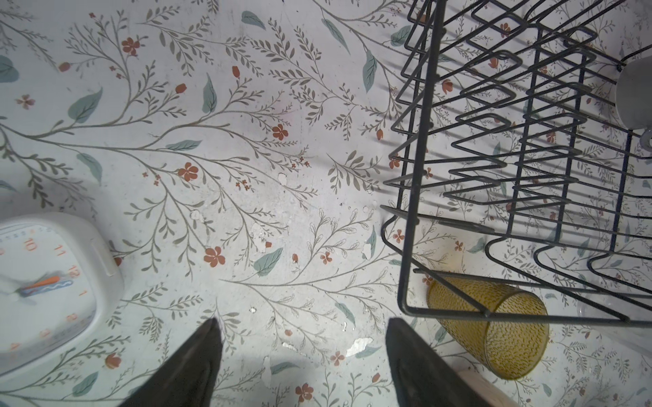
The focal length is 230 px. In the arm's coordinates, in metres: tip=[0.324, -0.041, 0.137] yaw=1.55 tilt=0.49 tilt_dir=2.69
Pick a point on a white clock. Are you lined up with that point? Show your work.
White clock: at (62, 286)
Going straight down, the gripper lands at: (282, 253)
Offset right in the image ≈ -0.157 m
Offset up in the image ≈ -0.005 m
Image right, in the arm's axes = (cos(yaw), sin(yaw)) = (cos(1.55), sin(1.55)) = (0.021, 1.000)
Image up, in the arm's axes = (-sin(yaw), cos(yaw)) = (-1.000, 0.021)
Move = offset right * image right + offset up * image up = -0.157 * (0.021, 1.000) + (-0.005) * (-1.000, 0.021) = (0.002, -0.157) m
Target = tip + move = (0.324, -0.041) + (0.002, -0.157) = (0.326, -0.198) m
Distance to move = sqrt(0.002^2 + (-0.157)^2) = 0.157 m
Lined up (within 0.02 m)? 0.157 >= 0.02, so no
